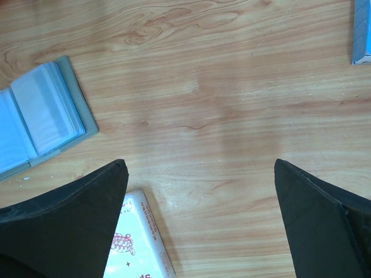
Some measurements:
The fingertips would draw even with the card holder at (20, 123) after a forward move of 12.1 centimetres.
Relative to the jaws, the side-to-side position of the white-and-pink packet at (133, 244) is 6.3 centimetres left.
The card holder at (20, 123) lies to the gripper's left.
